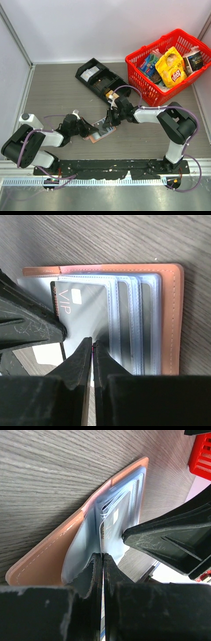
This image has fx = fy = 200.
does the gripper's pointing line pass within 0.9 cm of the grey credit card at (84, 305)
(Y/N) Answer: N
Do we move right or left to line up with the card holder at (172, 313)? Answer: Right
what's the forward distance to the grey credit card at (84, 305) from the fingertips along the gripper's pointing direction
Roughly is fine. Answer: 2 cm
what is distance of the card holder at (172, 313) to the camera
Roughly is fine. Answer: 11 cm
